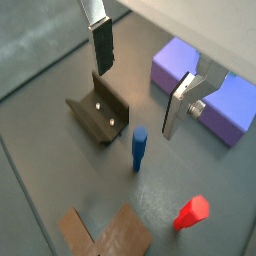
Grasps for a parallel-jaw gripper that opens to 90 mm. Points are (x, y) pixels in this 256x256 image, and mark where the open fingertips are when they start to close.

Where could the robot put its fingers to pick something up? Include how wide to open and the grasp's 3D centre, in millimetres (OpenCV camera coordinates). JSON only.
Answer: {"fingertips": [[125, 144], [151, 149]], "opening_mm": 44, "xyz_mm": [23, 24, 263]}

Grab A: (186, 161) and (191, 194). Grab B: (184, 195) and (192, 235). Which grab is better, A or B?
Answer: B

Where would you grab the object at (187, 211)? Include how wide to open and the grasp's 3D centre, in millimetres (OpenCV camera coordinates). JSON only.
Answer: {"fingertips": [[182, 195], [201, 234]], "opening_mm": 44, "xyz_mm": [93, 92, 218]}

